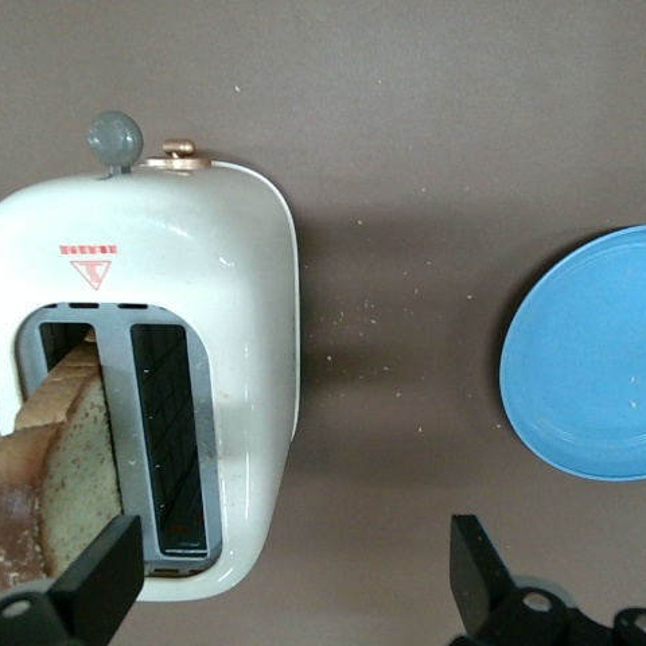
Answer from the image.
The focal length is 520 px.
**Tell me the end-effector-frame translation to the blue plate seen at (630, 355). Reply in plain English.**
Getting the fingertips onto the blue plate requires moving 23.5 centimetres right, 2.2 centimetres up and 22.9 centimetres forward.

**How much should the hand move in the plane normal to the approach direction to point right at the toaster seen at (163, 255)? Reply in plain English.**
In the tool frame, pointing the fingers straight at the toaster seen at (163, 255) calls for a shift of 5.9 centimetres left and 8.8 centimetres up.

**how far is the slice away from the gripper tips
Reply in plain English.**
Measured from the fingertips, the slice is 10.1 centimetres away.

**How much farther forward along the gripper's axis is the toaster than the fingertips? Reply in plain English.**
The along-axis distance from the fingertips to the toaster works out to 5.9 centimetres.

